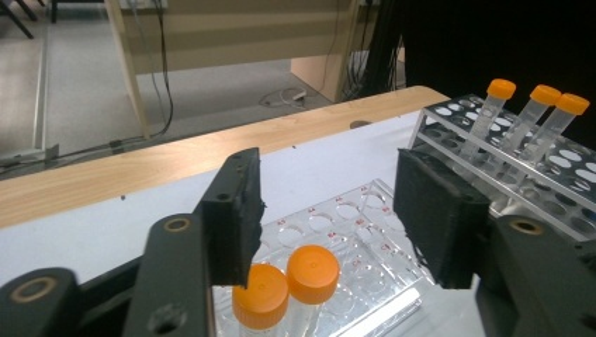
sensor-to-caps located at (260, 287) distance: 0.110 m
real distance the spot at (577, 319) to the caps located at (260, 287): 0.087 m
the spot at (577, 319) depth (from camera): 0.045 m
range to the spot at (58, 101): 1.767 m
